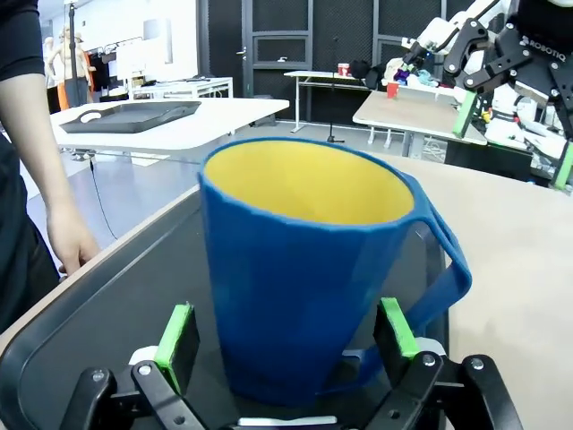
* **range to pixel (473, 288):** 0.23 metres.
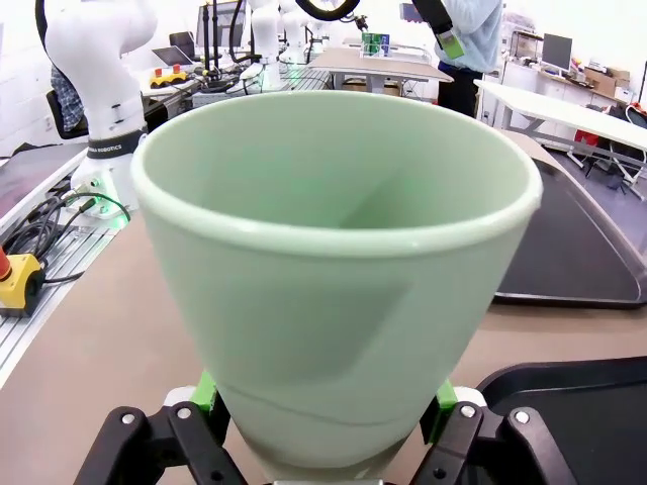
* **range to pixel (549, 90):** 2.93 metres.
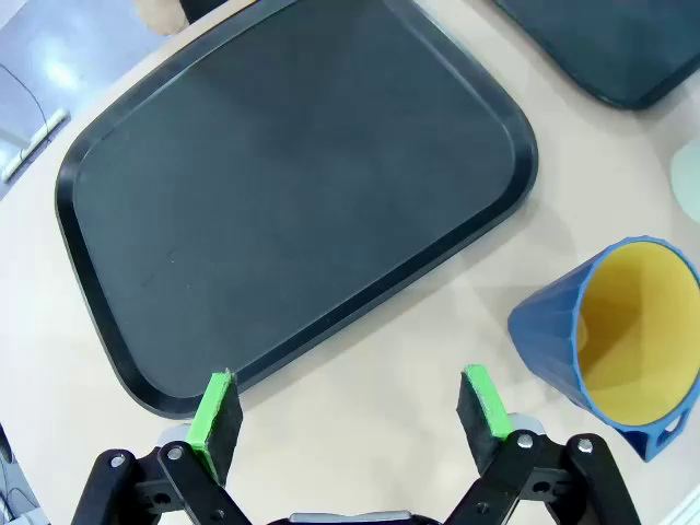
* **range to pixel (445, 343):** 0.24 metres.
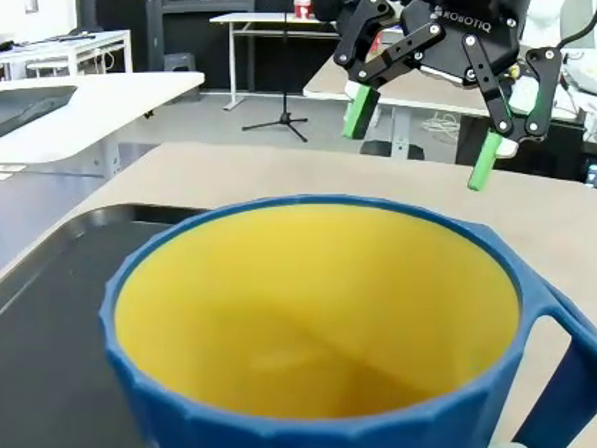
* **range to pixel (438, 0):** 0.31 metres.
